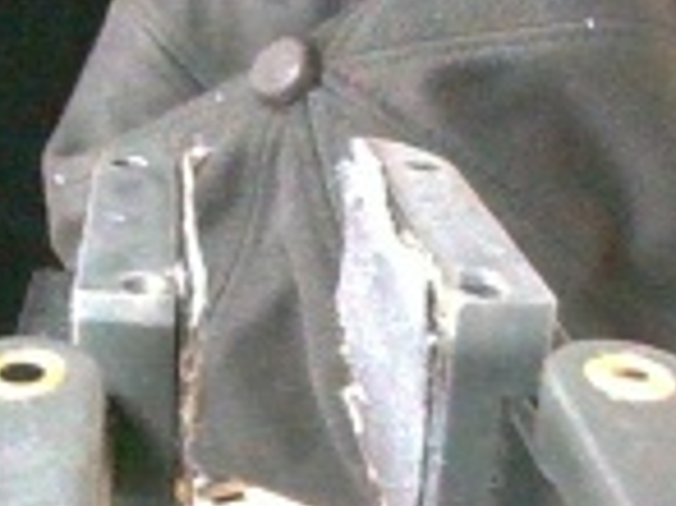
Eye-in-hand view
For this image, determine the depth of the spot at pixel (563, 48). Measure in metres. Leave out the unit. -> 0.230
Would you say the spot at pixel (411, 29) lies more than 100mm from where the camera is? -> yes
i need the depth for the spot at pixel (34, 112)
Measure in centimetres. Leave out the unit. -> 132.6
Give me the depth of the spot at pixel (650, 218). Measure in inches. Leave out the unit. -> 9.7
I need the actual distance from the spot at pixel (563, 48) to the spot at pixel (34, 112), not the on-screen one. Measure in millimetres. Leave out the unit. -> 1200
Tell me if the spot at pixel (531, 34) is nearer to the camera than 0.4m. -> yes
